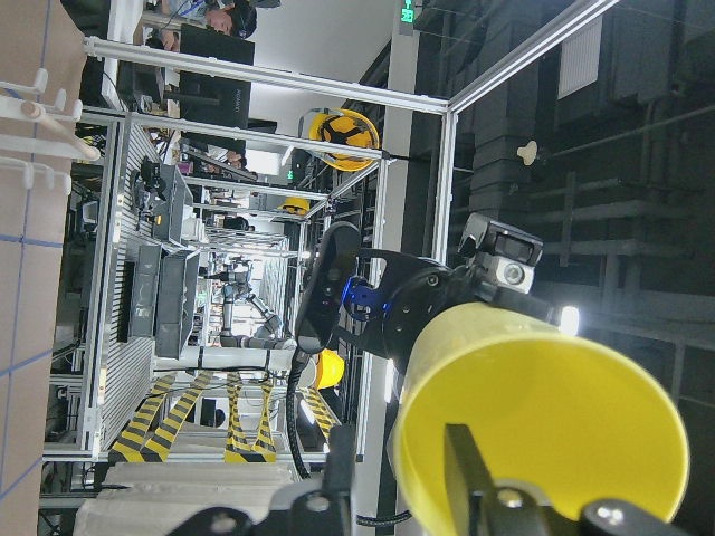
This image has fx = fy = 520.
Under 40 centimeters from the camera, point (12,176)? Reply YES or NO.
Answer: NO
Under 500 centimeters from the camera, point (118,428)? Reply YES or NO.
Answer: YES
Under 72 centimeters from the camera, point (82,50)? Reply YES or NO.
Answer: NO
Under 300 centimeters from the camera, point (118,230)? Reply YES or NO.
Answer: YES
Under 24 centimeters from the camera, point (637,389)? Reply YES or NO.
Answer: YES
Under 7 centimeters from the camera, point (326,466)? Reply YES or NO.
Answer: NO
